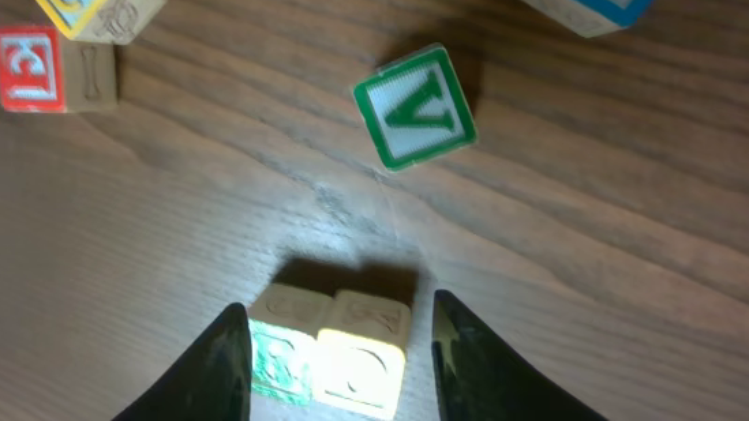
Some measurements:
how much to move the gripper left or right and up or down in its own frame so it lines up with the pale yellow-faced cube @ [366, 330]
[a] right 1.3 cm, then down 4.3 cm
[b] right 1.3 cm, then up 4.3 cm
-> a
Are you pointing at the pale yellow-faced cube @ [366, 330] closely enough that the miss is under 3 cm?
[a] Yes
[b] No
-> b
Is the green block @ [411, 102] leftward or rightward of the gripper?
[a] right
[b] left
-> a
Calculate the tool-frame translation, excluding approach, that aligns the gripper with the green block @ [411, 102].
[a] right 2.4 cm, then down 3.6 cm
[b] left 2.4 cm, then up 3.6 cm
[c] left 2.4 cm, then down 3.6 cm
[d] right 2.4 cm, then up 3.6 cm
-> d
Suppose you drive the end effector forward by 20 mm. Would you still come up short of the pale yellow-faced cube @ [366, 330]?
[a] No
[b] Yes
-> b
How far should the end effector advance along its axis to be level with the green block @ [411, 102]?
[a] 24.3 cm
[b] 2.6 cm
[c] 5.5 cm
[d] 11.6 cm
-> c
